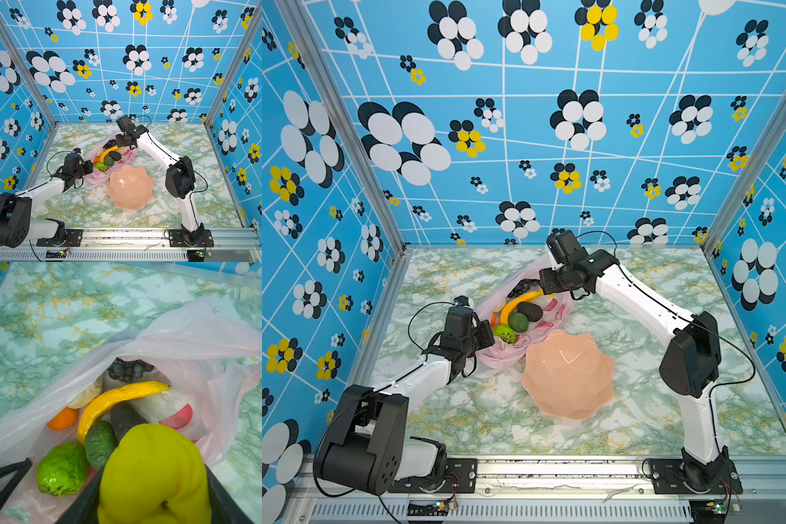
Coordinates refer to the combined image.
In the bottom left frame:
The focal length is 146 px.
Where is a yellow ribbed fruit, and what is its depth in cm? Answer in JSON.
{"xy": [154, 466], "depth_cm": 7.2}
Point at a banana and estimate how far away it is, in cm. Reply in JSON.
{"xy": [118, 400], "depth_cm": 25.7}
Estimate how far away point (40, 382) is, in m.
0.312
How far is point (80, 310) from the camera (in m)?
0.326
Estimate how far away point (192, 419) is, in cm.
25.5
